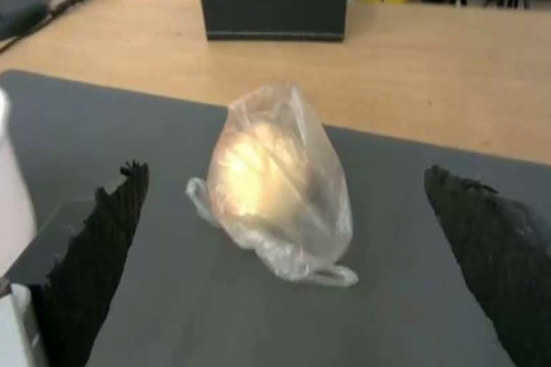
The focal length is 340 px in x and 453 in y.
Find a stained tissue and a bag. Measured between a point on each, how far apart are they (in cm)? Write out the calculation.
Stained tissue: at (525, 276), depth ≈ 8.3 cm
Bag: at (274, 190), depth ≈ 22.9 cm
Offset across the image ≈ 5.8 cm
Depth offset = 22.9 - 8.3 = 14.6 cm
Straight-line distance = √(offset across the image² + depth offset²) = √(5.8² + 14.6²) = 15.7 cm
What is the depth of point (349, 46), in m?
0.42
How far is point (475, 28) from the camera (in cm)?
41.0
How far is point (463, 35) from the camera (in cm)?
40.4
